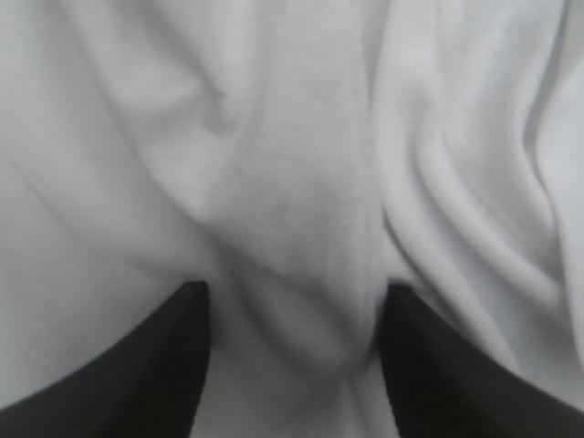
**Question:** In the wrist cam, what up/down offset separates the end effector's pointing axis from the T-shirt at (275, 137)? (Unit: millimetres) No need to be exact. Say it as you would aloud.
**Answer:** Up: fifty millimetres

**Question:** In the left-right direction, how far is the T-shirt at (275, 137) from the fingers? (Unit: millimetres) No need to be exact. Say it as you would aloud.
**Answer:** Left: five millimetres

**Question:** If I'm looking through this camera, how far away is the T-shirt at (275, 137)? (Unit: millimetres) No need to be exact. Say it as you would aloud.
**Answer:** One hundred five millimetres

